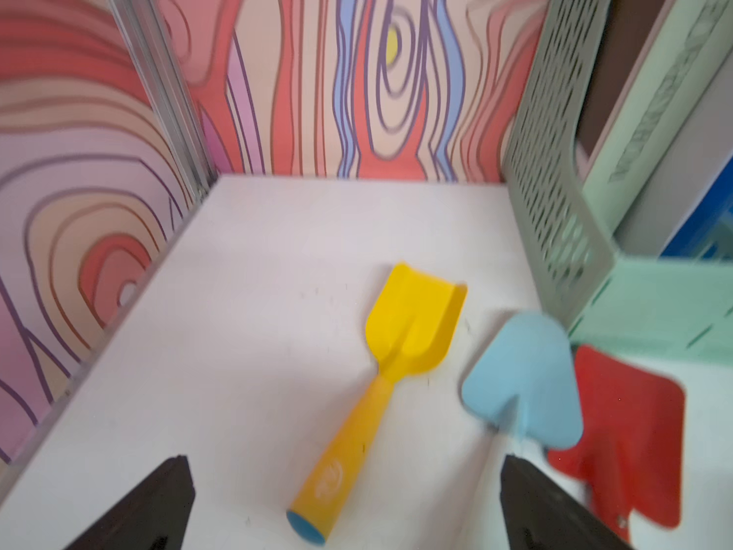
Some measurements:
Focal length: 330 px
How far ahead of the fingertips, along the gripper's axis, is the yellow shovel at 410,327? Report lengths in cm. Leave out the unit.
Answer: 16.8
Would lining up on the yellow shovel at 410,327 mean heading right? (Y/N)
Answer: Y.
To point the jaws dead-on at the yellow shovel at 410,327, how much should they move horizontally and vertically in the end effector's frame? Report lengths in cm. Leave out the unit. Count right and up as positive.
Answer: 5.6, -6.0
